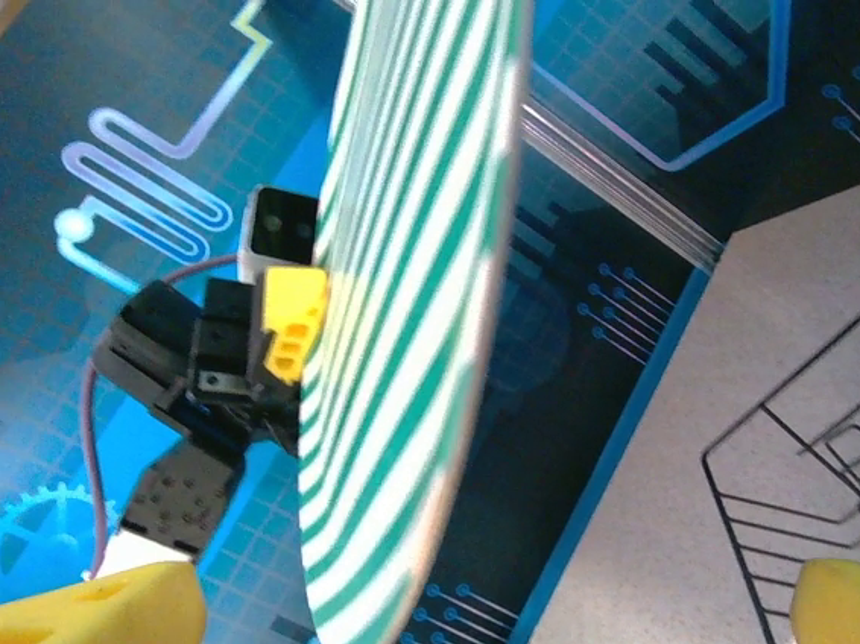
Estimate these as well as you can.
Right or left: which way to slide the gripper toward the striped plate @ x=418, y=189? For the striped plate @ x=418, y=189, it's left.
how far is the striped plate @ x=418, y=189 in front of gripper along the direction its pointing Estimated 66 mm.
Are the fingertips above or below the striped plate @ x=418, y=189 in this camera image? In the camera image, the fingertips are below the striped plate @ x=418, y=189.
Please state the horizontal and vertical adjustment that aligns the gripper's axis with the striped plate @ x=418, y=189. It's 17 mm to the left and 50 mm up.
